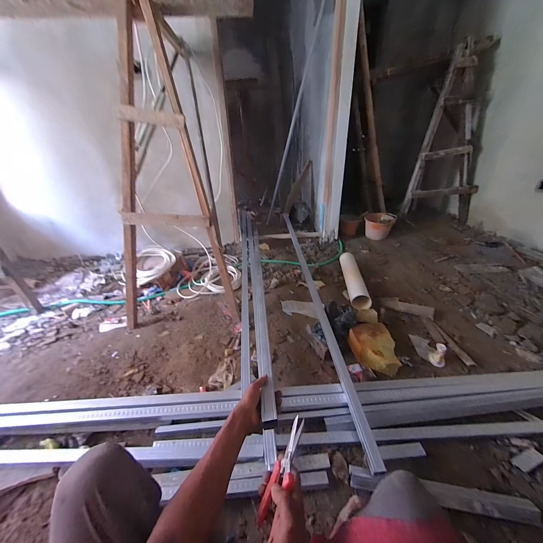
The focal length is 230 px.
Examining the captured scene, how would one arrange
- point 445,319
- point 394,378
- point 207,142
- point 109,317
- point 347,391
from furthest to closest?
point 207,142 → point 109,317 → point 445,319 → point 394,378 → point 347,391

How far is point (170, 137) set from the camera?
1.557 meters

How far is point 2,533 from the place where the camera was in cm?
61.4

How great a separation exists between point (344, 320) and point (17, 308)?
6.771ft

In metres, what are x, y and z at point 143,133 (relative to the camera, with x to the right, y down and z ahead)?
(-0.682, -0.738, 1.236)

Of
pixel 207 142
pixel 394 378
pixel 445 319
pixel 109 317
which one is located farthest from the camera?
pixel 207 142

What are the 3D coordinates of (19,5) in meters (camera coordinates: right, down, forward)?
(-1.162, -1.227, 1.067)

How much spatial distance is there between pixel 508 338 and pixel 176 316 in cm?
179.6

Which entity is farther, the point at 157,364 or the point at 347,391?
the point at 157,364

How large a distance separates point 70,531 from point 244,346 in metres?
0.737

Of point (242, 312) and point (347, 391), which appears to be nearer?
point (347, 391)

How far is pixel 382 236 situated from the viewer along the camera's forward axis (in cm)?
218.9

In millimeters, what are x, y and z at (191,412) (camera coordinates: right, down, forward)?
(-295, 519, 854)

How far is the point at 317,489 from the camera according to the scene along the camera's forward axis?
668 millimetres

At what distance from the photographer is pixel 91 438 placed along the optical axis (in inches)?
32.22

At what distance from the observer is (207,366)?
111.1 centimetres

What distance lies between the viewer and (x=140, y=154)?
1254mm

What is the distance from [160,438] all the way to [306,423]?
20.07 inches

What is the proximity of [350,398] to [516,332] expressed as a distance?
1025mm

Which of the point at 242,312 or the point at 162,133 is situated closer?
the point at 242,312

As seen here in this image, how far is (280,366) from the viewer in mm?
1105

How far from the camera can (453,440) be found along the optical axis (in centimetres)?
79.1

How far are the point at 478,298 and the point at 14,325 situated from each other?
111.62 inches
